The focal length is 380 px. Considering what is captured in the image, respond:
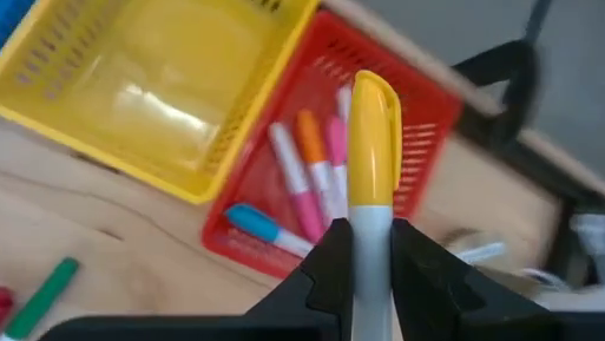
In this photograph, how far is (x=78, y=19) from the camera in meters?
0.213

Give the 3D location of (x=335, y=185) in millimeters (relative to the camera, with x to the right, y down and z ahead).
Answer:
(24, 11, 272)

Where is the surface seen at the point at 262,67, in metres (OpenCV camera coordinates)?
(-0.025, -0.066, 0.249)

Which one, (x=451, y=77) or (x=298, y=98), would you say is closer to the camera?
(x=298, y=98)

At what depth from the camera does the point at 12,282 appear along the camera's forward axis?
23.0cm

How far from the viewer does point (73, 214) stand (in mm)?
239

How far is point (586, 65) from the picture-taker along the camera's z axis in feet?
4.987

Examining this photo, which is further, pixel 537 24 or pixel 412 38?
pixel 537 24

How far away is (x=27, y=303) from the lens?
0.735 ft

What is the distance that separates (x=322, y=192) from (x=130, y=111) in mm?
134

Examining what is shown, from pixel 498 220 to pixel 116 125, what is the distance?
306mm

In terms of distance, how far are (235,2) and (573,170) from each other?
32.8cm

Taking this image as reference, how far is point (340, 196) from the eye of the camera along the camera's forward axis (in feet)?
0.896

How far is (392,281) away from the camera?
0.097 metres

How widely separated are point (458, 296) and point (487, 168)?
0.972 ft

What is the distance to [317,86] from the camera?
280mm

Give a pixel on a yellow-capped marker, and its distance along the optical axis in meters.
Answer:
[370,177], 0.099 meters

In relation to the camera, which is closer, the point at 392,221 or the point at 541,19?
the point at 392,221
